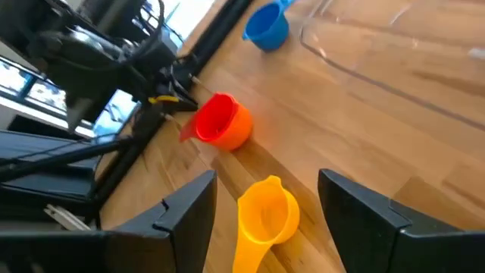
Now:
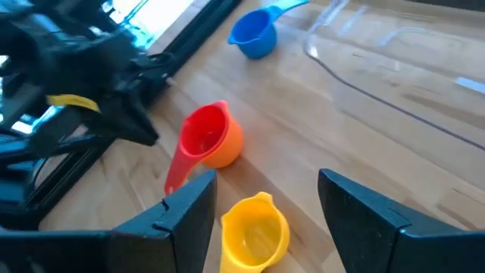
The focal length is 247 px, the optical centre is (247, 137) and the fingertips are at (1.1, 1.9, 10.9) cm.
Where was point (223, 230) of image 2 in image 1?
[238, 211]
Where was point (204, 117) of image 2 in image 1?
[215, 105]
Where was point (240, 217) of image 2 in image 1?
[254, 198]
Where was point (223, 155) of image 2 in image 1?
[232, 138]
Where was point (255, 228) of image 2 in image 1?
[267, 207]
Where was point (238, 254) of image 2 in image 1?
[252, 231]
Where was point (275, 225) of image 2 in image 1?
[284, 205]
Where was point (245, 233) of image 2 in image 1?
[258, 212]
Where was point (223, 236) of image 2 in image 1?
[239, 216]
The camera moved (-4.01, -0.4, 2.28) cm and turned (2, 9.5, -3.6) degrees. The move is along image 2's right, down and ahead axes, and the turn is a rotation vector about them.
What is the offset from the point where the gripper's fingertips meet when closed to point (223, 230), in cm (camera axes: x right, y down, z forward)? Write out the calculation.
Same point in image 1: (238, 211)
Lens distortion: small
Corrected for the turn = (238, 211) rotated by (-2, -9.5, 3.6) degrees = (191, 220)
Disparity in x = 191 − 223 = -32 px
Pixels from centre = 191 − 247 = -56 px
Depth = (focal length × move right − pixels from centre × move ahead) / disparity = (247 × (-4.01) − (-56) × 2.28) / (-32) = (-990.47 − (-127.68)) / (-32) = -862.79 / (-32) = 27.0 cm
Right of the camera = (x − centre x) × depth / focal length = (223 − 247) × 27.0 / 247 = -2.6 cm
Down from the camera = (y − centre y) × depth / focal length = (230 − 137) × 27.0 / 247 = 10.2 cm
Offset = (right, down, depth) − fingertips = (-2.6, 10.2, 27.0) − (1.1, 1.9, 10.9) = (-3.7, 8.3, 16.1) cm
Between the fingers? no
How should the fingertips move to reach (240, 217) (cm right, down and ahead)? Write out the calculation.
Same point in image 1: (254, 198)
Lens distortion: small
Corrected for the turn = (254, 198) rotated by (-2, -9.5, 3.6) degrees = (209, 207)
Disparity in x = 209 − 240 = -31 px
Pixels from centre = 209 − 247 = -38 px
Depth = (focal length × move right − pixels from centre × move ahead) / disparity = (247 × (-4.01) − (-38) × 2.28) / (-31) = (-990.47 − (-86.64)) / (-31) = -903.83 / (-31) = 29.2 cm
Right of the camera = (x − centre x) × depth / focal length = (240 − 247) × 29.2 / 247 = -0.8 cm
Down from the camera = (y − centre y) × depth / focal length = (217 − 137) × 29.2 / 247 = 9.5 cm
Offset = (right, down, depth) − fingertips = (-0.8, 9.5, 29.2) − (1.1, 1.9, 10.9) = (-1.9, 7.6, 18.3) cm
Between the fingers? no
